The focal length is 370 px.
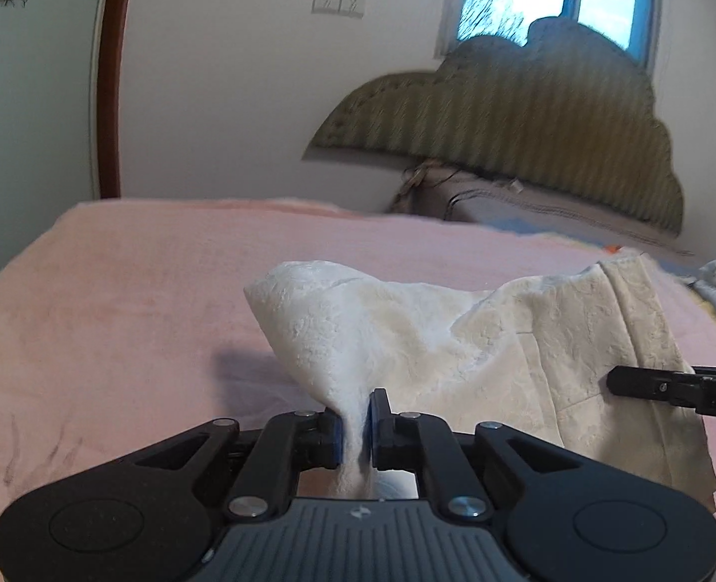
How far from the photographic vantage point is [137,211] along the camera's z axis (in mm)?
445

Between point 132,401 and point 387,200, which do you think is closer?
point 132,401

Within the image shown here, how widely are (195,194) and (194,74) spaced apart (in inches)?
17.81

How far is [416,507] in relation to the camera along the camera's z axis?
0.199 feet

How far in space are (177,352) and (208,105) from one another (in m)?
1.15

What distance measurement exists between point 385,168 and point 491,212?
511 millimetres

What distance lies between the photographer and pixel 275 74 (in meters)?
1.08

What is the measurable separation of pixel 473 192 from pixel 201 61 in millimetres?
999

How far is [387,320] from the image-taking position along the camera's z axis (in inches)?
7.27

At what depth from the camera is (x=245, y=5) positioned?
3.050ft

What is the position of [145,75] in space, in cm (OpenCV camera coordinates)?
(-74.4, -76.8, 99.1)

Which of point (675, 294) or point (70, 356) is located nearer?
point (70, 356)

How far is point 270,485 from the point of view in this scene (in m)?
0.07

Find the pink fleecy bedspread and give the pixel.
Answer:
[114,300]

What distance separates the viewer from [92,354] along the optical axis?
0.23 m

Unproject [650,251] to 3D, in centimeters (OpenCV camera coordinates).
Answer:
(109.3, -16.6, 107.1)

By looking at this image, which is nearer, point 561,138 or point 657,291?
point 657,291

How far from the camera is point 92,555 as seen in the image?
0.122ft
